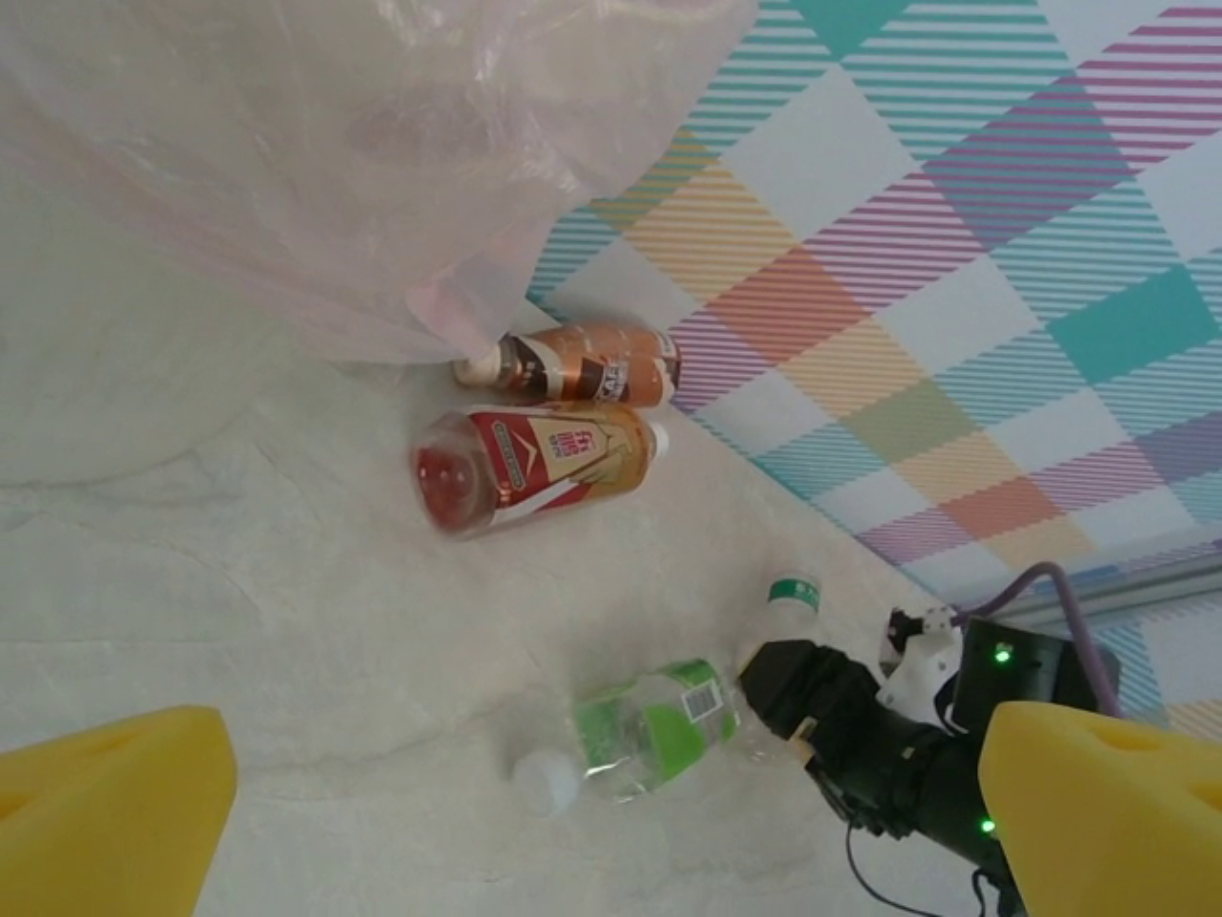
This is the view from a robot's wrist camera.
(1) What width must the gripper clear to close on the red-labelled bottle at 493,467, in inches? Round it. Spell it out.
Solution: Two inches
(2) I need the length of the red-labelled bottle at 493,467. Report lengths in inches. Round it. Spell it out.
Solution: Six inches
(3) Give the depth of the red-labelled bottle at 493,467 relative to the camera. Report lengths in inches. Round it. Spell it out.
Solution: Fifteen inches
